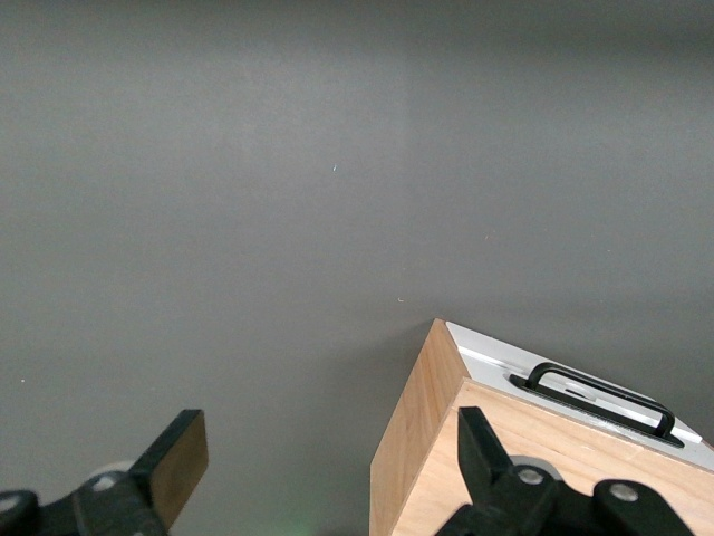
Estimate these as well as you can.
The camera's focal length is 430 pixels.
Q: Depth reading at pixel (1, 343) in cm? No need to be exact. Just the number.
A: 65
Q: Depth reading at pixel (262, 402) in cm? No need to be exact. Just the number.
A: 65
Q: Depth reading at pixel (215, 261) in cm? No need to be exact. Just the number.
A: 61
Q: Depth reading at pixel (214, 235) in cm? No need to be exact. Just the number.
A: 61
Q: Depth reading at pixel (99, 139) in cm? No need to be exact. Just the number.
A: 59
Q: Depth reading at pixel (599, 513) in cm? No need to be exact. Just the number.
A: 9
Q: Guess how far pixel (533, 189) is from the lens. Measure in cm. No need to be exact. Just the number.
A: 58
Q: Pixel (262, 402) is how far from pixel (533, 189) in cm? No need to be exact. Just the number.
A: 50
